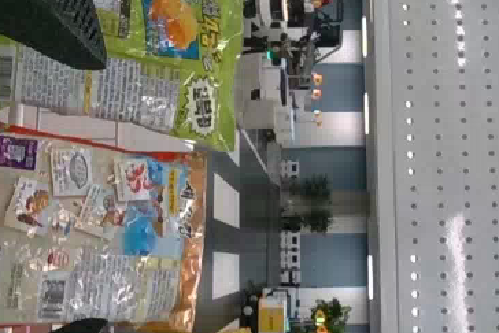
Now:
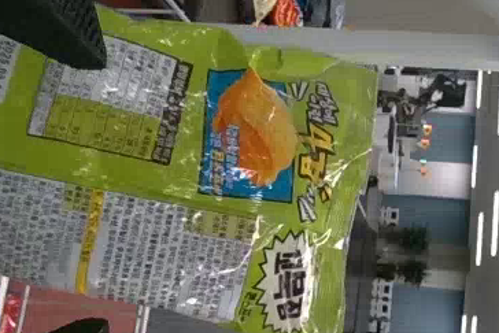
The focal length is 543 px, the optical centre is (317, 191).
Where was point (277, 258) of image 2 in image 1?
[194, 91]
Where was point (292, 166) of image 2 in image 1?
[196, 40]
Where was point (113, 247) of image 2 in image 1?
[102, 84]
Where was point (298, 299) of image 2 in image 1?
[208, 116]
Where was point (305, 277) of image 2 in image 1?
[211, 103]
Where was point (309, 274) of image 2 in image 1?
[213, 102]
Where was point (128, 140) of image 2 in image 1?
[103, 26]
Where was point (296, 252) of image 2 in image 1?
[204, 88]
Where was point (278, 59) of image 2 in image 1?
out of view
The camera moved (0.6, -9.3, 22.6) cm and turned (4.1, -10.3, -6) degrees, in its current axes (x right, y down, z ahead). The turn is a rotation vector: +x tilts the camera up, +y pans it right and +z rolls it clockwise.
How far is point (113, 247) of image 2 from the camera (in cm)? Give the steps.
Match in image 1: (102, 84)
Lens distortion: small
Corrected for the turn = (102, 84) rotated by (-4.1, 10.3, 6) degrees = (220, 113)
Disparity in y = 113 - 247 = -134 px
Pixels from centre = 113 - 191 = -78 px
Depth = (focal length * move down - pixels from centre * move ahead) / disparity = (543 * (-9.3) - (-78) * 22.6) / (-134) = (-5049.9 - (-1762.8)) / (-134) = -3287.1 / (-134) = 24.5 cm
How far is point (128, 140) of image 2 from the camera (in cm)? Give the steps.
Match in image 1: (103, 26)
Lens distortion: small
Corrected for the turn = (103, 26) rotated by (-4.1, 10.3, 6) degrees = (227, 60)
Disparity in x = 227 - 128 = 99 px
Pixels from centre = 227 - 317 = -90 px
Depth = (focal length * move right - pixels from centre * move ahead) / disparity = (543 * 0.6 - (-90) * 22.6) / 99 = (325.8 - (-2034)) / 99 = 2359.8 / 99 = 23.8 cm
